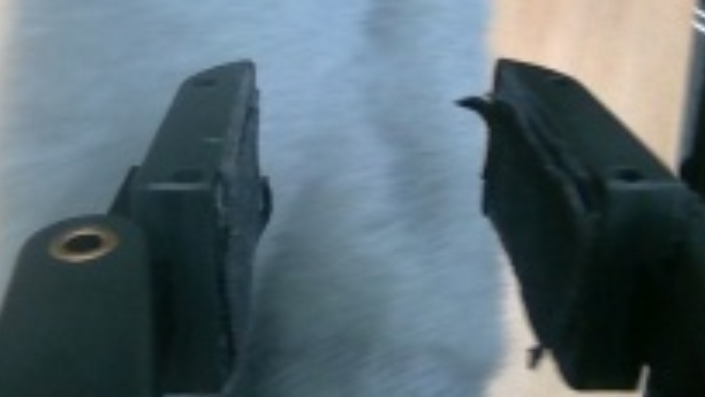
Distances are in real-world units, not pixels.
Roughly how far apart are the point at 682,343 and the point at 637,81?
7.74 inches

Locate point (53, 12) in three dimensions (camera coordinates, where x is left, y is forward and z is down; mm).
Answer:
(70, 171, -44)

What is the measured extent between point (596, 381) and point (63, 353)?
0.184 ft

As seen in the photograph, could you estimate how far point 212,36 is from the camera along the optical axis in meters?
0.163

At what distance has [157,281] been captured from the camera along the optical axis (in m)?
0.080

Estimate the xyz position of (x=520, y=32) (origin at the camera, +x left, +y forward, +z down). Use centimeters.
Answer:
(-5.5, 24.4, -5.5)

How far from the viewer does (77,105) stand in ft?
0.537

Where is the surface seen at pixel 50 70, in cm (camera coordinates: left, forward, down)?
(7.0, 16.8, -2.9)

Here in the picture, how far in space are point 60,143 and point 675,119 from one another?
0.194 metres

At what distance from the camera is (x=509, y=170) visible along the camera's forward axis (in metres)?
0.100

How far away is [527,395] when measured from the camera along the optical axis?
0.200m

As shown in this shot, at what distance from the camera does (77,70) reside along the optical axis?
0.165 m

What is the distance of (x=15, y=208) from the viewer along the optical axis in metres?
0.167

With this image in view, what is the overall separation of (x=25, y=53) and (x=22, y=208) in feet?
0.127

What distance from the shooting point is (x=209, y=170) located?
8.1 cm

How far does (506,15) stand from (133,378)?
0.211 m

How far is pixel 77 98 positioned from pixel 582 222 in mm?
123

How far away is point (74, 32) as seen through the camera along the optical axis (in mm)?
167
